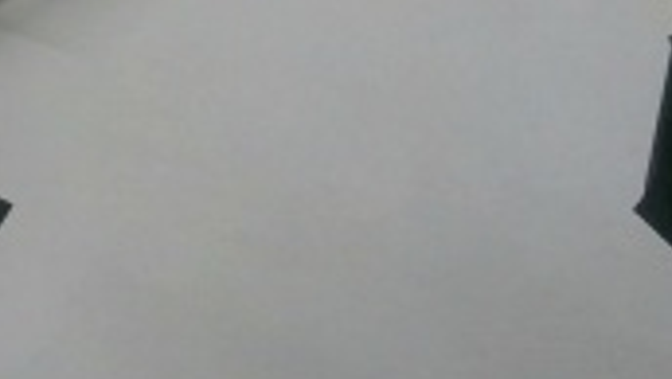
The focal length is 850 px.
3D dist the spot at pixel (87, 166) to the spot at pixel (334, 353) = 0.077 m
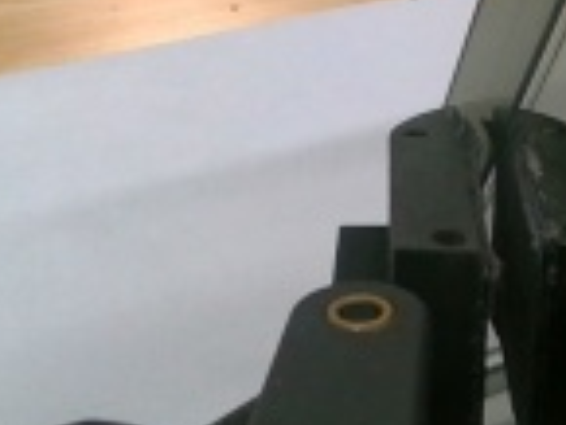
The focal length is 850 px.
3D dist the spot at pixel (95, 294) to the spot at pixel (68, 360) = 0.020 m
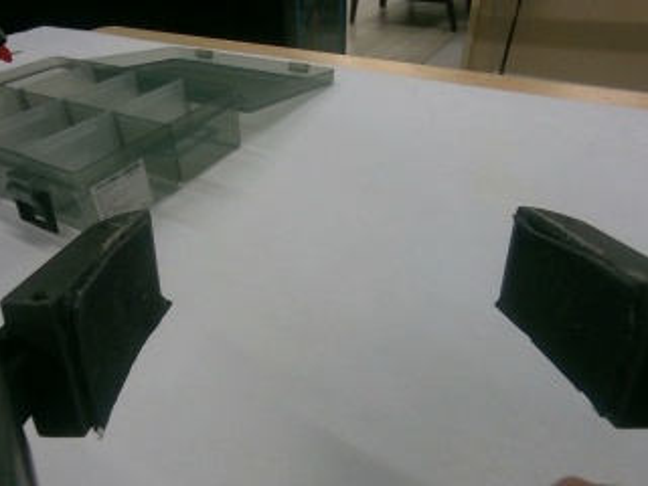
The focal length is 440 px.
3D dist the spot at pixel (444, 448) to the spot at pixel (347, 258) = 0.098 m
